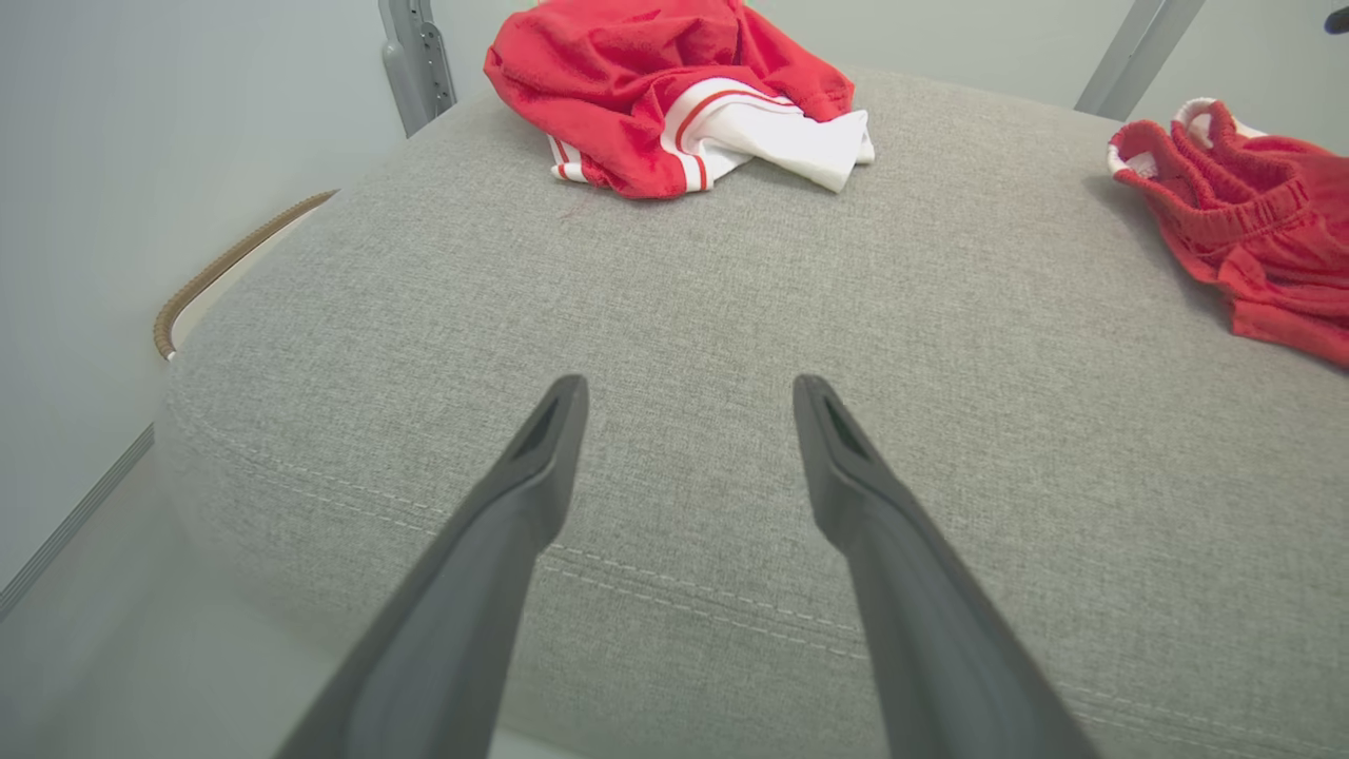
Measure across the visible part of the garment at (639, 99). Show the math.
Real size ≈ 20.5 cm
Endpoints: (503, 99), (851, 99)
Apparent size = 851 - 503 = 348 px
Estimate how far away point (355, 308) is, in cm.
22.0
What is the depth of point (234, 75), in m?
0.489
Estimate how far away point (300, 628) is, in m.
0.223
